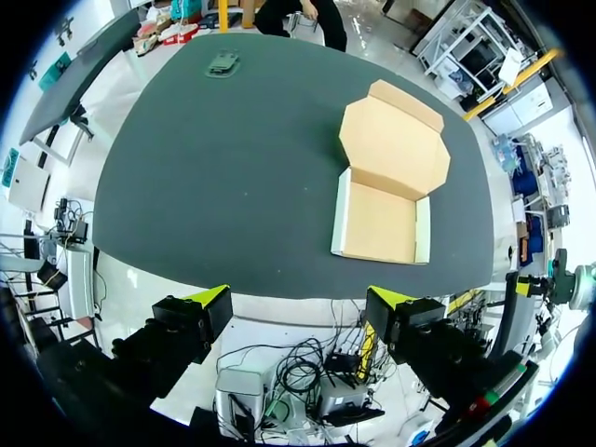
[request] Can you measure the spot at (358, 251) to the spot at (218, 187)?
(A) 26.3 cm
(B) 53.4 cm
[reply] (A) 26.3 cm
[request] Relative to the camera, is the spot at (458, 200) farther off than the spot at (264, 101)?
(A) No
(B) Yes
[reply] (B) Yes
[request] What distance separates the spot at (238, 90) from the camera?
(A) 73.6 cm
(B) 34.8 cm
[reply] (B) 34.8 cm
[request] what's the real distance the spot at (458, 200) to the spot at (238, 90)
(A) 216.3 cm
(B) 116.8 cm
(C) 63.0 cm
(D) 34.0 cm
[reply] (C) 63.0 cm
[request] Can you see whether the spot at (351, 236) or the spot at (225, 262) is farther from the camera?
(A) the spot at (351, 236)
(B) the spot at (225, 262)
[reply] (A) the spot at (351, 236)
